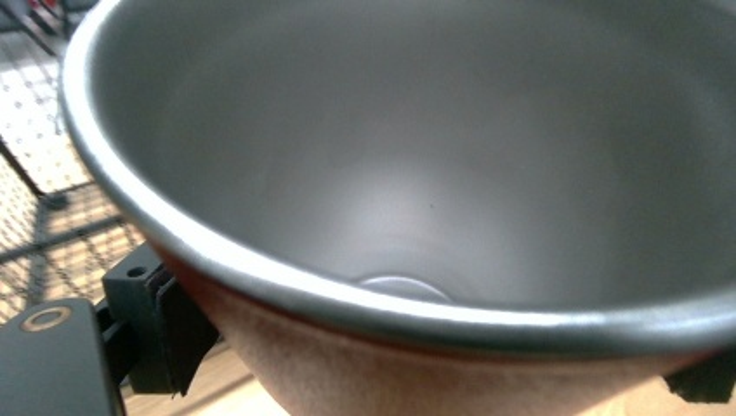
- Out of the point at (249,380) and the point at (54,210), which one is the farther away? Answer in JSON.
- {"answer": "point at (54,210)"}
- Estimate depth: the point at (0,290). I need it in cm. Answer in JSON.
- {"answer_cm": 24.3}
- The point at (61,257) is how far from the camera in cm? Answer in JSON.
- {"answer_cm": 26.2}
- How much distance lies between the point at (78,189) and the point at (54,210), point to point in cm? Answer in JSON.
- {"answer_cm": 2.5}
